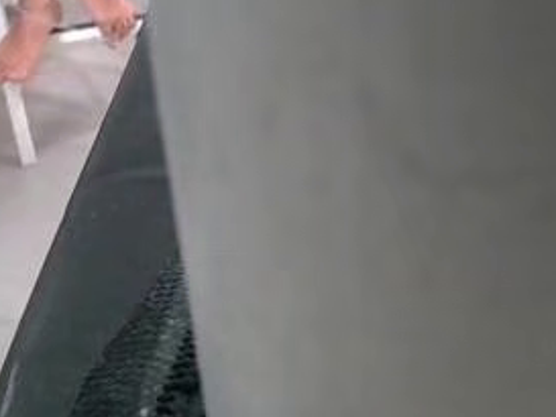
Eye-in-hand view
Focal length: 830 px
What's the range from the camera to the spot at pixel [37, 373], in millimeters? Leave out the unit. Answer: 305
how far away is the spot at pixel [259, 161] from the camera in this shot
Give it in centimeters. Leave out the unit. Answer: 5
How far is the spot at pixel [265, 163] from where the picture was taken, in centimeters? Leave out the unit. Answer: 5
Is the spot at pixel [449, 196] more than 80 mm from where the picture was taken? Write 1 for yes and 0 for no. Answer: 0
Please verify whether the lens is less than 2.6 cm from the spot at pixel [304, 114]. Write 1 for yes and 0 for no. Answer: 0
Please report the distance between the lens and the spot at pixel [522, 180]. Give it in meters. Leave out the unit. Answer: 0.05
